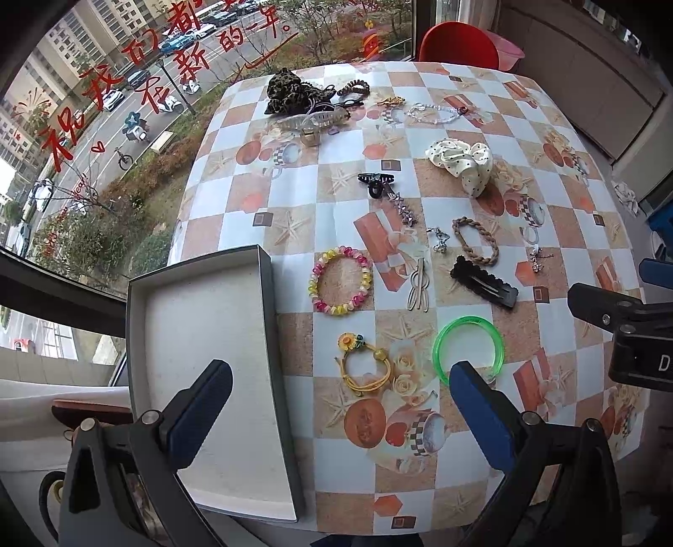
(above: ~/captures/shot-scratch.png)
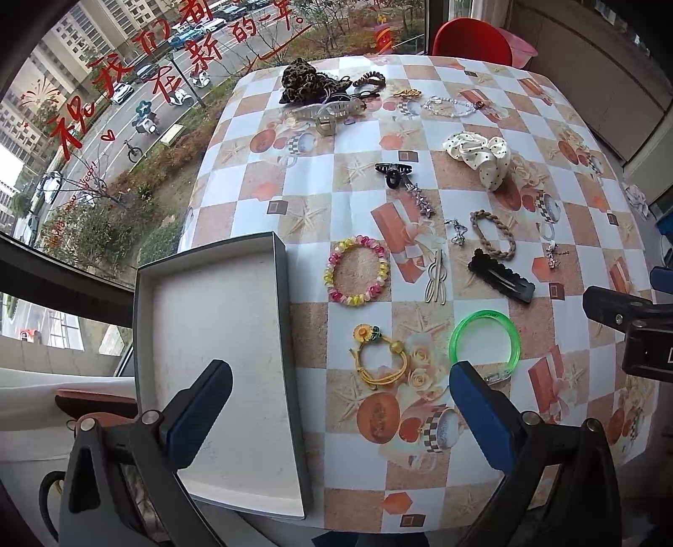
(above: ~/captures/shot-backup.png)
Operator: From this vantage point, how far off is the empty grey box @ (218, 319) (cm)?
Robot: Approximately 27.1 centimeters
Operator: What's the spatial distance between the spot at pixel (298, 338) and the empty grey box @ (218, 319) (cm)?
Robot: Approximately 9.7 centimeters
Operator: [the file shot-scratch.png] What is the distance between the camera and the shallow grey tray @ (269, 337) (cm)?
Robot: Approximately 23.8 centimeters
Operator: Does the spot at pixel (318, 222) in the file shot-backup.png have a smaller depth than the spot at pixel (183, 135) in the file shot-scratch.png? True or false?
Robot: True
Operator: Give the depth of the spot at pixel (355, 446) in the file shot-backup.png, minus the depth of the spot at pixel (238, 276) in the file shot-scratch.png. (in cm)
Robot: -6.4 centimeters
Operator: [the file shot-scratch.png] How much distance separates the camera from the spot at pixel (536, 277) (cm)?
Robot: Approximately 24.6 centimeters
